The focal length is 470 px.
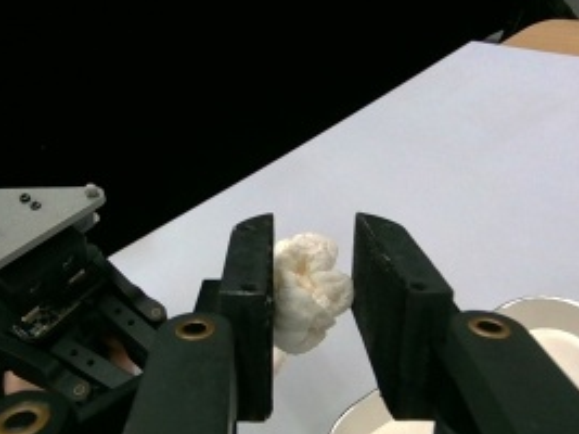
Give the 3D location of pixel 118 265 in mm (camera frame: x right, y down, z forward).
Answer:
(-180, 51, 485)

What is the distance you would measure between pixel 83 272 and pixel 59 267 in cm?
1.9

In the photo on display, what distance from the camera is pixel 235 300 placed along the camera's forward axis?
7.4 cm

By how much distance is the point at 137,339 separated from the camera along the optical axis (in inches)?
8.74

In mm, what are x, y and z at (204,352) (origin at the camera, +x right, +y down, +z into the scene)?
(-12, 19, 64)

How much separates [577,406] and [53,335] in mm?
217

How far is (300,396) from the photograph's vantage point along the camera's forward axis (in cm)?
27.3

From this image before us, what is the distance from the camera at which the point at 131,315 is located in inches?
8.91

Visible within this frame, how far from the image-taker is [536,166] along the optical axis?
0.35 metres

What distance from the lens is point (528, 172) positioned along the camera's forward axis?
1.131 ft

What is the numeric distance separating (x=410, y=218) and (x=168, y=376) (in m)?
0.32

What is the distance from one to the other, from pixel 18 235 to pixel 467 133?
36.2 centimetres

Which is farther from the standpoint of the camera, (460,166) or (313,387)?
(460,166)

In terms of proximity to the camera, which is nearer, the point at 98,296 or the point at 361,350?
the point at 98,296

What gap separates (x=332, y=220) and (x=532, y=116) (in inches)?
7.32

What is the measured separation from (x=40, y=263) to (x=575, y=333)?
0.821 feet

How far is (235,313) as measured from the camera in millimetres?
74

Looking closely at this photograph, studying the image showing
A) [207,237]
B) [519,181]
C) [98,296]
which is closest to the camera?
[98,296]

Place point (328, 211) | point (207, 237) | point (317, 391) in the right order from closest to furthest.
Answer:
1. point (317, 391)
2. point (328, 211)
3. point (207, 237)

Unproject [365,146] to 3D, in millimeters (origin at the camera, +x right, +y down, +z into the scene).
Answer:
(75, -70, 473)

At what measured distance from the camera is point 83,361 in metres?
0.21

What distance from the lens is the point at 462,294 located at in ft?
0.93

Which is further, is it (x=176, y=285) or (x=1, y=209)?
(x=176, y=285)
